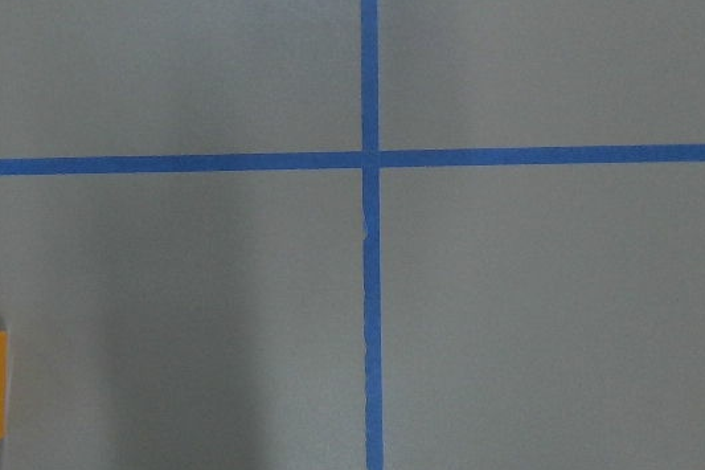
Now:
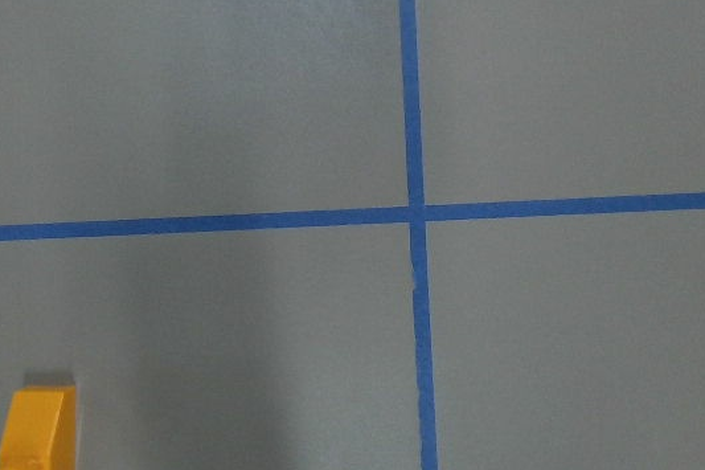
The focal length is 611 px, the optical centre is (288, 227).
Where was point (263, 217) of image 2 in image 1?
[208, 159]
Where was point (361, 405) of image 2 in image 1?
[305, 359]
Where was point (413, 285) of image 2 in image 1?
[364, 234]
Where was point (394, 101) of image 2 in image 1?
[351, 38]
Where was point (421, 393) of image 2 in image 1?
[368, 348]
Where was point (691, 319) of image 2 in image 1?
[653, 278]
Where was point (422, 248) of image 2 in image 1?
[375, 196]
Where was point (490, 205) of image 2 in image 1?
[447, 153]
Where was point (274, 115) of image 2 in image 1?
[222, 50]
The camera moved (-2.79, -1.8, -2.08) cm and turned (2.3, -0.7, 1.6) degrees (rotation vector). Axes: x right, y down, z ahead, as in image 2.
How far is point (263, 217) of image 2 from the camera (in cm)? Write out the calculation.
In image 1: (208, 159)
Lens distortion: small
Without the rotation = (208, 159) rotated by (-2.3, 0.7, -1.6) degrees = (214, 186)
Disparity in x = 214 - 263 = -49 px
Pixels from centre = 214 - 288 = -74 px
Depth = (focal length * move right - pixels from centre * move ahead) / disparity = (611 * (-2.79) - (-74) * (-2.08)) / (-49) = (-1704.69 - 153.92) / (-49) = -1858.61 / (-49) = 37.9 cm
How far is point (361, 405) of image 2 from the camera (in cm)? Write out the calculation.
In image 1: (305, 359)
Lens distortion: small
Without the rotation = (305, 359) rotated by (-2.3, 0.7, -1.6) degrees = (317, 384)
Disparity in x = 317 - 361 = -44 px
Pixels from centre = 317 - 288 = 29 px
Depth = (focal length * move right - pixels from centre * move ahead) / disparity = (611 * (-2.79) - 29 * (-2.08)) / (-44) = (-1704.69 - (-60.32)) / (-44) = -1644.37 / (-44) = 37.4 cm
